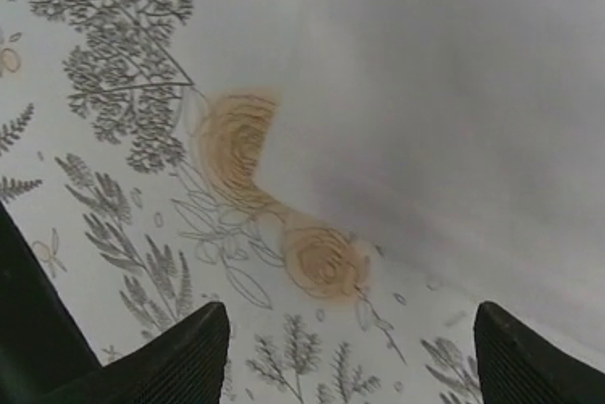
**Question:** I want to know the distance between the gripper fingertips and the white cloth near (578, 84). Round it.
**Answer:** ~8 cm.

